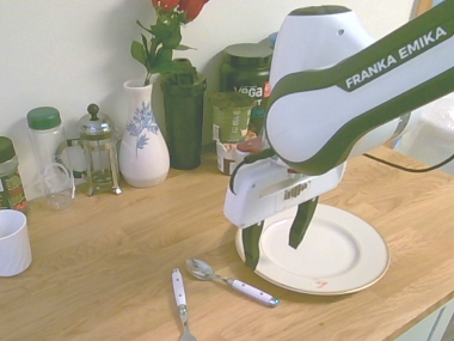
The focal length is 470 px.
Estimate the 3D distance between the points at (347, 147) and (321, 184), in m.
0.25
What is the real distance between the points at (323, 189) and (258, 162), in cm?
14.1
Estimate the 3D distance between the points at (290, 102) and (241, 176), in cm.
15.6
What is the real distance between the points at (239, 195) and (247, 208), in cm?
2.3
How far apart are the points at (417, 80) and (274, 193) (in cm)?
26.7
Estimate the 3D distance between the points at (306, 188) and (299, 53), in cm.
19.6
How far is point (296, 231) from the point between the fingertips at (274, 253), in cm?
4.8
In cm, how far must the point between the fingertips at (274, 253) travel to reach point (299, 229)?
5.2
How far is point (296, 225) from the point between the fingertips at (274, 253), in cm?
5.4
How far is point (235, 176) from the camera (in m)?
0.57
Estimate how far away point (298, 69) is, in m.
0.51
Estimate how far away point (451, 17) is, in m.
0.32
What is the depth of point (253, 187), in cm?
57.5
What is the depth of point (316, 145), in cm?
42.4
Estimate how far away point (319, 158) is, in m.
0.43
